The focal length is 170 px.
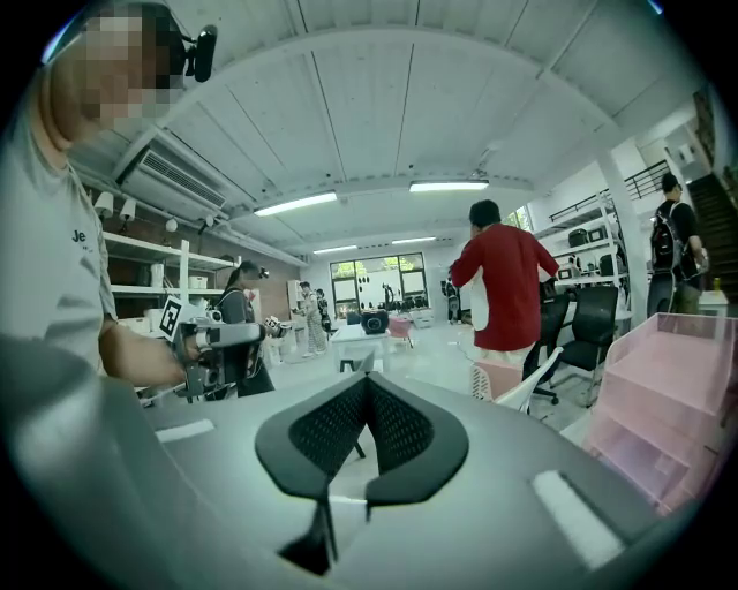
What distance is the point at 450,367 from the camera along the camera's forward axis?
87.81 inches

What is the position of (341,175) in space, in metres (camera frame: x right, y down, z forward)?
(-0.393, -1.603, 2.196)

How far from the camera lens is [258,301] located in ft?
9.194

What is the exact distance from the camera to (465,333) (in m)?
3.655

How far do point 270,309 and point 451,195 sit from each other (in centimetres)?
485.3

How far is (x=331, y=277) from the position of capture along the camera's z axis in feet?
15.752

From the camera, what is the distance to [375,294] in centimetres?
477.0

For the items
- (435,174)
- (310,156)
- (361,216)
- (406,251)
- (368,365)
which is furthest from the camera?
(406,251)

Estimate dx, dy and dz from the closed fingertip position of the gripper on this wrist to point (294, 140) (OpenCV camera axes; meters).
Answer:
(-0.799, -1.653, 1.335)

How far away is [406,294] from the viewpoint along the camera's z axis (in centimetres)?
478.5

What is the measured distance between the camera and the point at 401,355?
3.019m

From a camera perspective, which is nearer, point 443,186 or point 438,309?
point 443,186

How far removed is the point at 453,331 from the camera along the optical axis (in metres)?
3.974

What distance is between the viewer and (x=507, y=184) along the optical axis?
2268 millimetres

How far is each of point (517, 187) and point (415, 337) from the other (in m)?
3.760

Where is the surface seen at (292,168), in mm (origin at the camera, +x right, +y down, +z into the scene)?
(-998, -1548, 1874)

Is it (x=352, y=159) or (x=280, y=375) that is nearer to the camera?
(x=352, y=159)

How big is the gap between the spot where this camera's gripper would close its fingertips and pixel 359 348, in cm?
164.7

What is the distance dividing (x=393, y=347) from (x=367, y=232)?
2.774 meters

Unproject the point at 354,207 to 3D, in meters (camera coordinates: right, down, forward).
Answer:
(-0.294, -1.573, 3.197)

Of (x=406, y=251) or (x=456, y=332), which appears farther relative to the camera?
(x=406, y=251)

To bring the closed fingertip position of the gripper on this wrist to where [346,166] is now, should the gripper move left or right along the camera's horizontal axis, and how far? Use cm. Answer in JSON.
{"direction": "left", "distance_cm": 30.1}

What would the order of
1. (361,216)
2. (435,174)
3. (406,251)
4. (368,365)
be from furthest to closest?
(406,251)
(361,216)
(435,174)
(368,365)

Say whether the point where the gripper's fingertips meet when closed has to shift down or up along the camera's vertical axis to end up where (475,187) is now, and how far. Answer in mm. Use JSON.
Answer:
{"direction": "up", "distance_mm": 1505}

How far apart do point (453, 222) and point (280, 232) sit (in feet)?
14.141

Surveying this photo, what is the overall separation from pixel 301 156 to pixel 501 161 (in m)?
2.800

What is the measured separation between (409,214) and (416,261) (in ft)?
4.647
